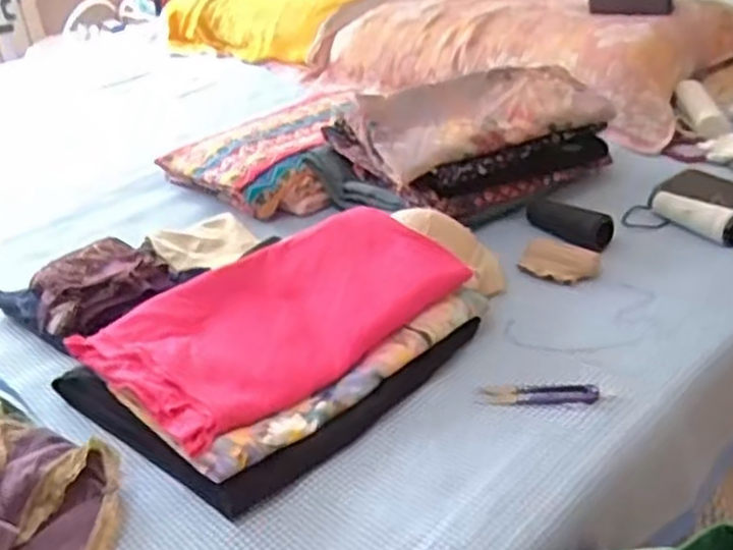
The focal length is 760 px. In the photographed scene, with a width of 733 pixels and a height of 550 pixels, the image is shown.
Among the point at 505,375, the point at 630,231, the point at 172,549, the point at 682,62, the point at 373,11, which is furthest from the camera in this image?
the point at 373,11

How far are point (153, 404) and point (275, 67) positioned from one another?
3.467 ft

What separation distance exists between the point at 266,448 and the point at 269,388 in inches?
2.60

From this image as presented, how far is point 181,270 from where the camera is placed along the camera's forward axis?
32.44 inches

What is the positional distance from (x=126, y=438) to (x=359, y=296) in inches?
9.35

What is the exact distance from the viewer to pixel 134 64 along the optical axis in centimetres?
178.2

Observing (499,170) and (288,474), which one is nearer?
(288,474)

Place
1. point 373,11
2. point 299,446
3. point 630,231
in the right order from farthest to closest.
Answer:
point 373,11 > point 630,231 > point 299,446

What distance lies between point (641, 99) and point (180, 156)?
652 millimetres

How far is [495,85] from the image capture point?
3.170 feet

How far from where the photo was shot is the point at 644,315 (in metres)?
0.743

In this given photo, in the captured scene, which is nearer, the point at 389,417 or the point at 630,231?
the point at 389,417

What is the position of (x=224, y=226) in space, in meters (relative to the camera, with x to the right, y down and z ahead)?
(-0.171, -0.058, 0.911)

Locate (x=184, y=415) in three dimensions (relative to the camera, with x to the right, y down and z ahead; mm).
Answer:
(-139, 107, 580)

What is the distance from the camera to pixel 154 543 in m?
0.535

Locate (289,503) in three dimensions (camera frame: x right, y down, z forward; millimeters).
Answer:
(-57, 170, 561)

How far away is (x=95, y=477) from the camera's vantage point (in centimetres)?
58.2

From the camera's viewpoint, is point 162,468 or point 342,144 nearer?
point 162,468

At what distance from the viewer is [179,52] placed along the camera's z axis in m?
1.701

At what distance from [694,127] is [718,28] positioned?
0.239 metres

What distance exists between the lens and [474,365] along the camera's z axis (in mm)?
688

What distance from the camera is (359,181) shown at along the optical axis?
3.056ft

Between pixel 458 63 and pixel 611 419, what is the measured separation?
0.769 m
